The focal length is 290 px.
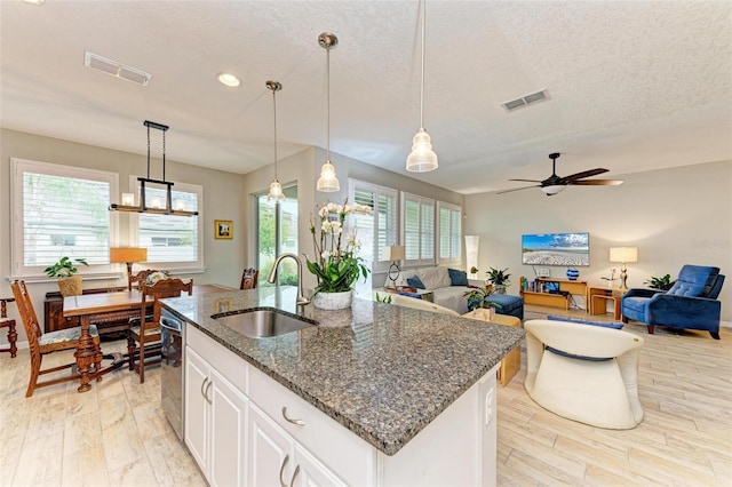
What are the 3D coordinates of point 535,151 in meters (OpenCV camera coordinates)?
(2.47, -1.34, 4.25)

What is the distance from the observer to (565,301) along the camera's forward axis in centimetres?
603

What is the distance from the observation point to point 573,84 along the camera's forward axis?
2486 mm

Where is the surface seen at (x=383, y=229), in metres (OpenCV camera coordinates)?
(0.32, -0.25, 5.20)

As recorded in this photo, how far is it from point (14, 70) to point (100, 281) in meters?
2.81

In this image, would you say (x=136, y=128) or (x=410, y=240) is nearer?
(x=136, y=128)

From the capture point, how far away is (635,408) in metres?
2.23

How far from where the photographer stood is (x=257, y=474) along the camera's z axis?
115 cm

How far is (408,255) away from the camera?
575cm

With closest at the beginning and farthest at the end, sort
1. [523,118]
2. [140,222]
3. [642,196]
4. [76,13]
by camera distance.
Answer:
[76,13] → [523,118] → [140,222] → [642,196]

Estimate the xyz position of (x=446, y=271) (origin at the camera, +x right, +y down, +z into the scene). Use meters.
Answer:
(1.70, 0.59, 6.14)

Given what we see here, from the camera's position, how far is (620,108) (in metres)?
2.91

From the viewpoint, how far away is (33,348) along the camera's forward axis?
2.49 m

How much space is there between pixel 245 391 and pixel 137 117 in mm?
3411

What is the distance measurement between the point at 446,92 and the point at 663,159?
4558 millimetres

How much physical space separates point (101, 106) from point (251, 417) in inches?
138

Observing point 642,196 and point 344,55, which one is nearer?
point 344,55

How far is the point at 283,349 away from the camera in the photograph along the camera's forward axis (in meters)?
1.18

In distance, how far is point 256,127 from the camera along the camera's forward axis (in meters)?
3.43

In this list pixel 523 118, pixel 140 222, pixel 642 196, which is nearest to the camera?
pixel 523 118

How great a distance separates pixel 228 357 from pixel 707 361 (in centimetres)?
499

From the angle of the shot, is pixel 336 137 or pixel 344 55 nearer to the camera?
pixel 344 55

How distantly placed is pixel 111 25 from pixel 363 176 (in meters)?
3.37
